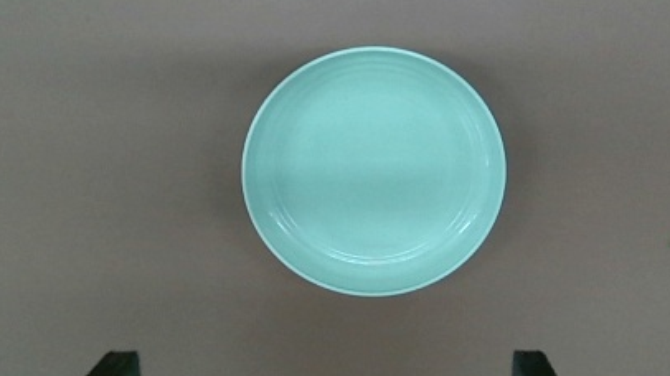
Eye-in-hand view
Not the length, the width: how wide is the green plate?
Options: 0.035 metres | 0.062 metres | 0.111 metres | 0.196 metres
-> 0.196 metres
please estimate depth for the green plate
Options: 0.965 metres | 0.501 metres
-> 0.501 metres
